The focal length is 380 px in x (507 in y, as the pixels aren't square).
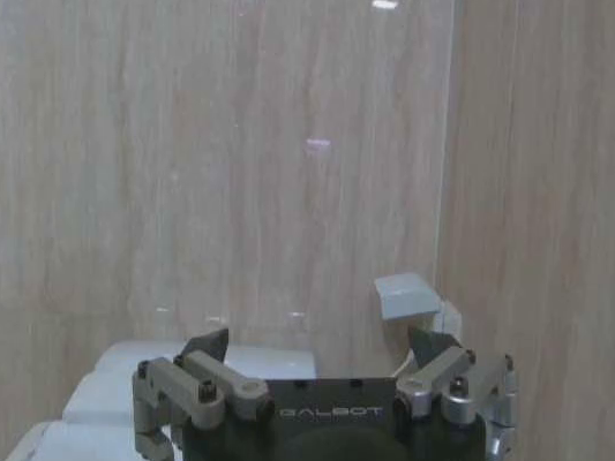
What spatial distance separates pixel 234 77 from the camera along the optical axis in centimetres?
78.9

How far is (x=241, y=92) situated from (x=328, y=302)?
390mm

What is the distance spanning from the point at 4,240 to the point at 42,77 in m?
0.280

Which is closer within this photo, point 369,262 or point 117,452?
point 117,452

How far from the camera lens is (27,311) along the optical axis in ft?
2.680

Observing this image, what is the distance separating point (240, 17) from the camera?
78.9 cm

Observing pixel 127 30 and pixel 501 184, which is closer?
pixel 501 184

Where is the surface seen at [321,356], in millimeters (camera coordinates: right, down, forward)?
(31, 213, 840)

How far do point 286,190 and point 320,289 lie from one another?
180 millimetres

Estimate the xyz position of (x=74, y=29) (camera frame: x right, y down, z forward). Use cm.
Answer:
(-50.1, -32.4, 78.9)

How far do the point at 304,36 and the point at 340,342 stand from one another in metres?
0.510

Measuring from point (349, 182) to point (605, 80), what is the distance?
1.538 ft

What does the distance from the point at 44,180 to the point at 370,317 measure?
74.8cm

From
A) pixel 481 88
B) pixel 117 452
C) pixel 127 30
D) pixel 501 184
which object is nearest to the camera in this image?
pixel 117 452

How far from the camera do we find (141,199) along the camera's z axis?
2.637 feet

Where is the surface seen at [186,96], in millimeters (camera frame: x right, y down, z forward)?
(-258, -214, 788)

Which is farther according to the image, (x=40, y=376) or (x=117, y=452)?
(x=40, y=376)

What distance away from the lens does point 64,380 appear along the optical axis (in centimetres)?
82.4

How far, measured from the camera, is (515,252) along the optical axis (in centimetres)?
56.6

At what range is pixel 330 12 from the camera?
809mm

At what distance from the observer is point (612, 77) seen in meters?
0.408

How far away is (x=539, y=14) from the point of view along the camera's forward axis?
0.538 m

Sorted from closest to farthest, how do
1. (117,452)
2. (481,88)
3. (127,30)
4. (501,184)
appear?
(117,452), (501,184), (481,88), (127,30)
